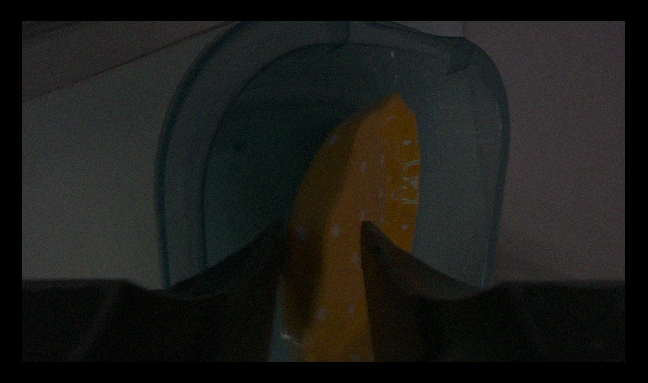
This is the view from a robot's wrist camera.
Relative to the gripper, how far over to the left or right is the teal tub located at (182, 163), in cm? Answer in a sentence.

It's 8 centimetres to the left.

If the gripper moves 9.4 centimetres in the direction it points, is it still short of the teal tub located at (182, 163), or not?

no

